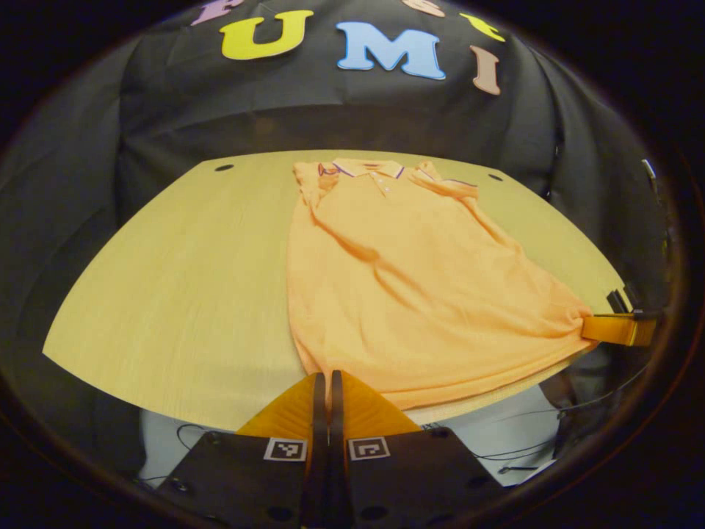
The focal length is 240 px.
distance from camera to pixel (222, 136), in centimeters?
approx. 65.3 centimetres
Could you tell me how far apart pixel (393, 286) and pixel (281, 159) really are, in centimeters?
approx. 59.5 centimetres
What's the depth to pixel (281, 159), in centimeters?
approx. 61.7 centimetres
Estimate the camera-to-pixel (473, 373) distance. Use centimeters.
approx. 16.0 centimetres
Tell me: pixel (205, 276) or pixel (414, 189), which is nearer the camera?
pixel (205, 276)
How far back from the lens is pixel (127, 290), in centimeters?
approx. 19.1 centimetres
